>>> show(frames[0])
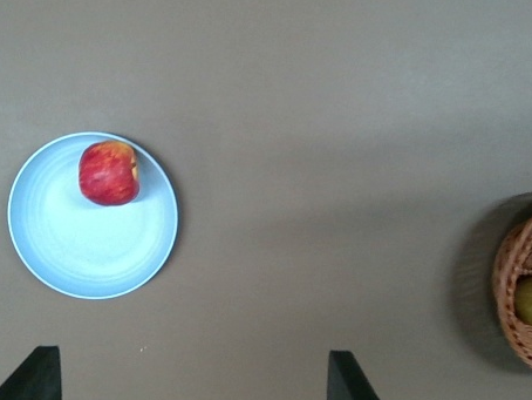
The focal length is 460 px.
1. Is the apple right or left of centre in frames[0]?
left
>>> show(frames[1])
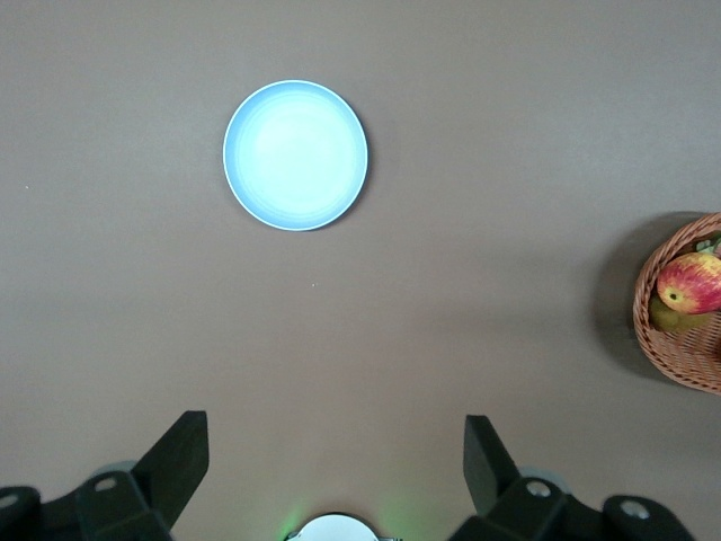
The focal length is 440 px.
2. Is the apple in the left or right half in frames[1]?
right
